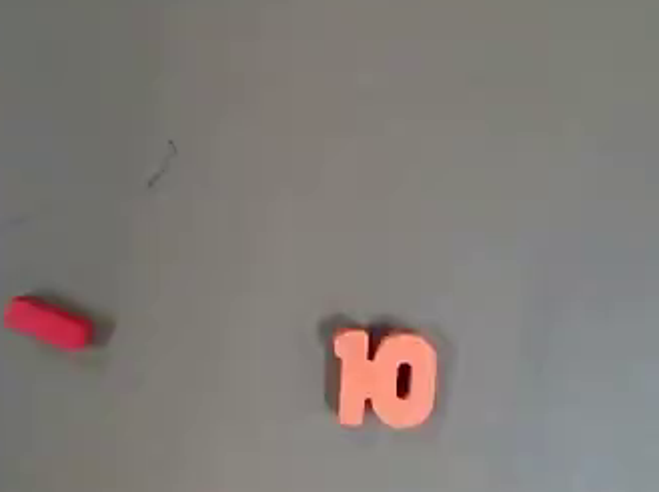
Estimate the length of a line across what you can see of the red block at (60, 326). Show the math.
True span ≈ 3.5 cm
Edges: (6, 307), (91, 338)
Apparent span = √((91 - 6)² + (338 - 307)²) = 90 px
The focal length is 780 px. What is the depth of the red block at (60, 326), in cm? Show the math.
Depth = focal length · true span / apparent span = 780 · 3.5 / 90 = 30.3 cm
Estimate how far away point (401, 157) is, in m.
0.29
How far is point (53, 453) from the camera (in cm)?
31.4
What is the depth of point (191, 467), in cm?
31.3
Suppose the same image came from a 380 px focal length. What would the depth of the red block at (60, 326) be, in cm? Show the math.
Depth = focal length · true span / apparent span = 380 · 3.5 / 90 = 14.8 cm
